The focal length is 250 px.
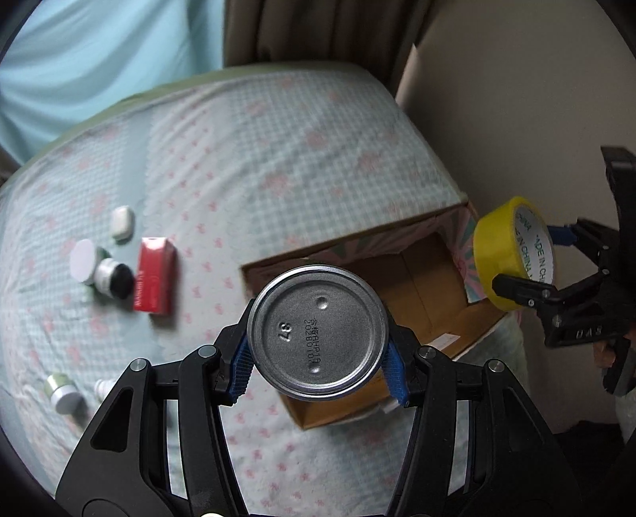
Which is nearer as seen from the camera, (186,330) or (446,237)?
(186,330)

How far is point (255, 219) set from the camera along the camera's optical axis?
35.5 centimetres

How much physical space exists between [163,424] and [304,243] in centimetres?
30.8

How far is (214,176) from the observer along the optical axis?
37.1 centimetres

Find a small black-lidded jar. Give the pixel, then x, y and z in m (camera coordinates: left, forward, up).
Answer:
[113,276], at (0.284, 0.250, -0.046)

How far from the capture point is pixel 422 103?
64.3 cm

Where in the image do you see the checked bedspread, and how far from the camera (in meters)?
[247, 167], 0.386 meters

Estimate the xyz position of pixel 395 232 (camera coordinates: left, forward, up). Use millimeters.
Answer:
(-93, 287, 14)

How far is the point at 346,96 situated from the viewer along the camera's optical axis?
1.624ft

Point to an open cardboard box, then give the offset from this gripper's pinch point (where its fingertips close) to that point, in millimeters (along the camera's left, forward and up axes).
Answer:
(421, 278), offset (-160, 223, -19)

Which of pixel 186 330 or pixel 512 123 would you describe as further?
pixel 512 123

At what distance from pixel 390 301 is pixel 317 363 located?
27.2 cm

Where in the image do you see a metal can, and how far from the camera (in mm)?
[318, 332], 89 mm

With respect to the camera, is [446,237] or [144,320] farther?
[446,237]

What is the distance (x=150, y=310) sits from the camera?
0.829 feet

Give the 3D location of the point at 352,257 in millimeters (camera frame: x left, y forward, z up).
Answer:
(-44, 316, -17)

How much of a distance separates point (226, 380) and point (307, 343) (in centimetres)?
3.4

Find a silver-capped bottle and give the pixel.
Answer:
(62,392)

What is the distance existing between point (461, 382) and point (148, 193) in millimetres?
465

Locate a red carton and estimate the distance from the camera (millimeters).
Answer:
[155, 276], 269 millimeters

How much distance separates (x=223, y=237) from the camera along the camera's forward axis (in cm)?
33.9

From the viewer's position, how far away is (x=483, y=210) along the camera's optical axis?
56.4 cm

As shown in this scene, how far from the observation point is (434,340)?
0.896 ft
